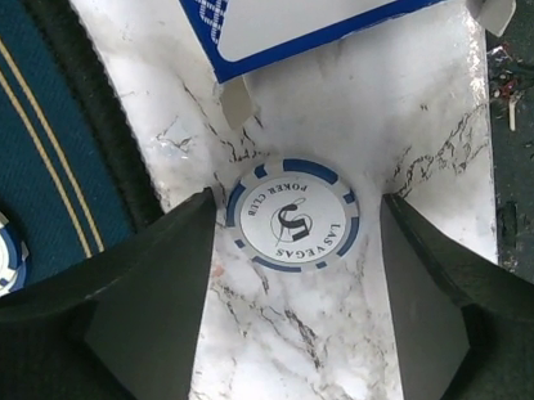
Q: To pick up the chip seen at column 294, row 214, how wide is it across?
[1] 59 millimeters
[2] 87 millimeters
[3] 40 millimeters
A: 3
